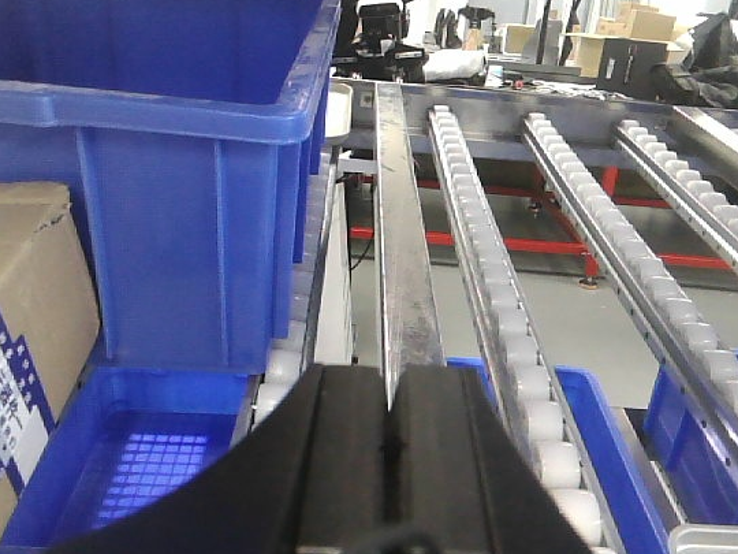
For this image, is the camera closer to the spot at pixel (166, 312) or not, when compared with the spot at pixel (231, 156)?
No.
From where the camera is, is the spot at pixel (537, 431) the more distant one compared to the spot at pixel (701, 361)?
No.
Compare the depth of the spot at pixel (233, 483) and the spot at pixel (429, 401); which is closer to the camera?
The spot at pixel (233, 483).
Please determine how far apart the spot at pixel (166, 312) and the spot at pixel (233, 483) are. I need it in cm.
32.1 centimetres.
